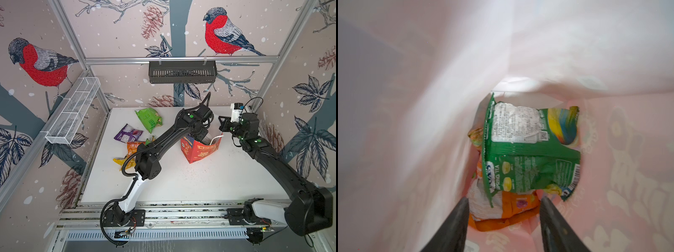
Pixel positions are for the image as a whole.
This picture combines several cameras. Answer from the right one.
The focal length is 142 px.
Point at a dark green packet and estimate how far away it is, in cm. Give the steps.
Location: (532, 152)
Opposite edges: (482, 145), (572, 149)
Apparent size = sqrt((572 - 482)**2 + (149 - 145)**2) = 90 px
Physical size ~ 12.0 cm
Depth = focal length * physical size / apparent size = 142 * 12.0 / 90 = 18.9 cm
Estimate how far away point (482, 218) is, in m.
0.199
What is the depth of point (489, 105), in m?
0.193
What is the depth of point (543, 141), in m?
0.186
